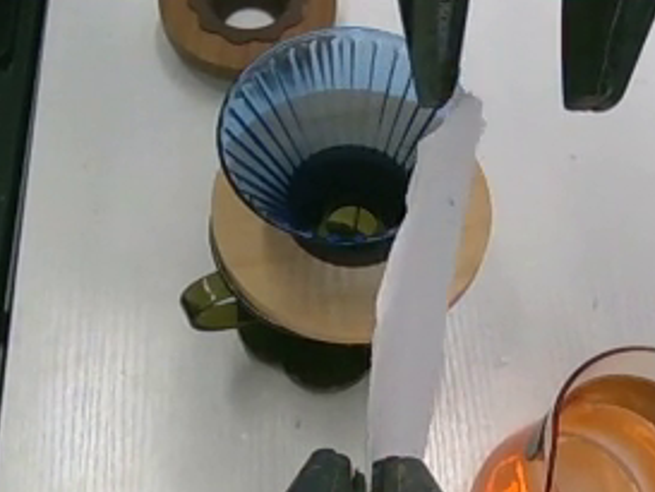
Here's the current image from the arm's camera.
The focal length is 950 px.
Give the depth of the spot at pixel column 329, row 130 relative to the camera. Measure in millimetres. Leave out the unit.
412

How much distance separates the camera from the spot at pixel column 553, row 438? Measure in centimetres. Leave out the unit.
32.5

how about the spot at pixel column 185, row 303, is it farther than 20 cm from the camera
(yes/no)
Yes

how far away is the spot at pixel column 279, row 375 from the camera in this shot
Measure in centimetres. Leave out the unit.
46.9

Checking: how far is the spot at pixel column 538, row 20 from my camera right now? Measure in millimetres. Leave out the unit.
582

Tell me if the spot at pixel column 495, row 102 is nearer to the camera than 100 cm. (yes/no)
Yes

